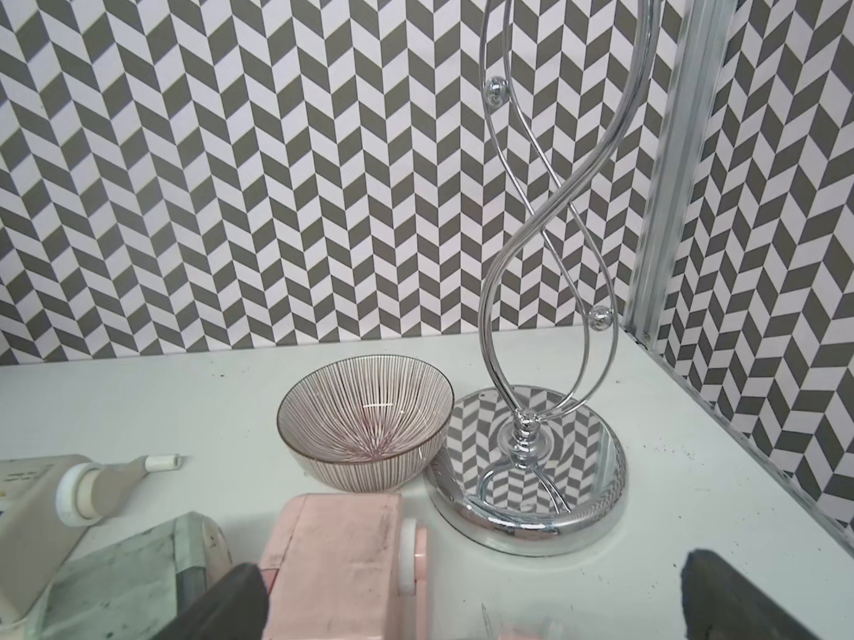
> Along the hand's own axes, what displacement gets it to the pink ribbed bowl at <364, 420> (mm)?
54 mm to the left; 144 mm down; 238 mm forward
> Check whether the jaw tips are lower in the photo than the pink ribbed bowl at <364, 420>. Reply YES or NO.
YES
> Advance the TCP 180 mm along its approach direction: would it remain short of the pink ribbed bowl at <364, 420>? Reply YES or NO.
YES
